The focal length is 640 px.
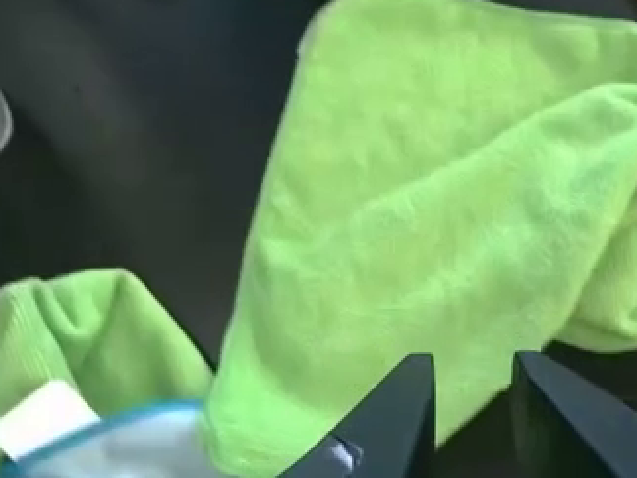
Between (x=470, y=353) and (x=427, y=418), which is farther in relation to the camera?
(x=470, y=353)

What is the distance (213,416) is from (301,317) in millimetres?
61

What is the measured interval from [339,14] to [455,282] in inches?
6.47

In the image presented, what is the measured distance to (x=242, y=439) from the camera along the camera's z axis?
0.916 feet

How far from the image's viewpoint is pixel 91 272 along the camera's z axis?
0.34m

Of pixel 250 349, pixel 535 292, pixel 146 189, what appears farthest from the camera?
pixel 146 189

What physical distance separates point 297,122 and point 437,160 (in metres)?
0.08

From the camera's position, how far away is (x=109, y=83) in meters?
0.39

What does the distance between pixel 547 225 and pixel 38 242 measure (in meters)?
0.26

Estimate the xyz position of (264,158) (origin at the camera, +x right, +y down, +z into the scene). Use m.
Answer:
(-0.027, -0.043, 0.360)

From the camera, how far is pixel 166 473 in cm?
28.5

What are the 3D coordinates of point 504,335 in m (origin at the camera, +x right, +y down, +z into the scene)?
(0.086, 0.044, 0.284)

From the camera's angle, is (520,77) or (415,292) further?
(520,77)

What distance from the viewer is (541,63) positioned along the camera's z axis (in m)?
0.35

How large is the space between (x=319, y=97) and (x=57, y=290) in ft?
0.53

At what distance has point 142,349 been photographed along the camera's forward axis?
0.33 metres

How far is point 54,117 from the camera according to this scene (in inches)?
15.07

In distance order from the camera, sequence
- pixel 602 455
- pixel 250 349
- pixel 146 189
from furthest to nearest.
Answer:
pixel 146 189, pixel 250 349, pixel 602 455

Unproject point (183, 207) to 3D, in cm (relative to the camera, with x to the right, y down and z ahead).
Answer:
(-6.9, -1.6, 35.7)

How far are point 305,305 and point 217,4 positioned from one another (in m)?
0.19

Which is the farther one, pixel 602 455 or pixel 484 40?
pixel 484 40

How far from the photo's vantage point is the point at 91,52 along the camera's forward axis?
392 mm

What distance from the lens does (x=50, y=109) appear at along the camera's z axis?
0.38 metres
